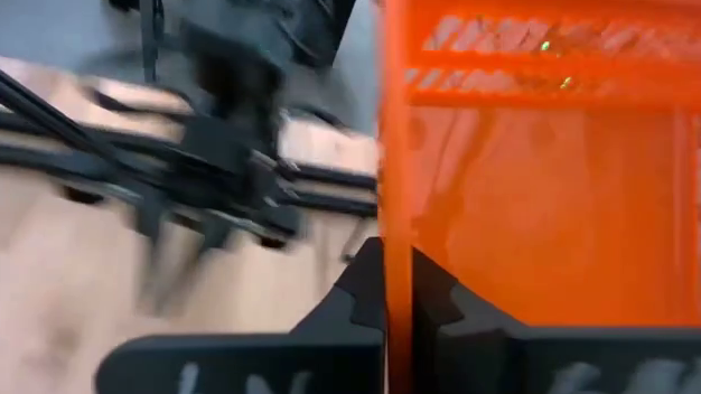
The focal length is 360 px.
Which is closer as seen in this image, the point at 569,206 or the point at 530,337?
the point at 530,337

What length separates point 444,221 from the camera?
0.16m

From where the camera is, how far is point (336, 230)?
0.55m

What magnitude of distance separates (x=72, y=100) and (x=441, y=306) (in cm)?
64.8

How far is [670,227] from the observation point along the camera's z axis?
0.586 ft

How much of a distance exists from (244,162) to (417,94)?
15.2 cm

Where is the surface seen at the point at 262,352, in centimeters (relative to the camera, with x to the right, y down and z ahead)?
(-0.8, 1.4, 3.3)

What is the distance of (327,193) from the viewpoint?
1.891ft

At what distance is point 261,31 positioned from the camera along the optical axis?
0.929ft

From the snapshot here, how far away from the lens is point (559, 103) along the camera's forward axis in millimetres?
174

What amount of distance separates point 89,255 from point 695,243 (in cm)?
52.2

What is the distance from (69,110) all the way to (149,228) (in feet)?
1.26

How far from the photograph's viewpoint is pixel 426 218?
0.16 metres

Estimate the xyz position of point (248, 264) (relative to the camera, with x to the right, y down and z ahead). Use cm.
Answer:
(-13.2, 8.7, 46.4)

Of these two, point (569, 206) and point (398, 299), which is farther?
point (569, 206)

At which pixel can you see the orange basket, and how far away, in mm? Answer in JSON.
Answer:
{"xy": [395, 236], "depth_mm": 80}

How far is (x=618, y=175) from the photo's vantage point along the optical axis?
0.579 feet

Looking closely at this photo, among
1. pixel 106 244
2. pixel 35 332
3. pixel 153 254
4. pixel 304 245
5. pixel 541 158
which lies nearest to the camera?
pixel 541 158
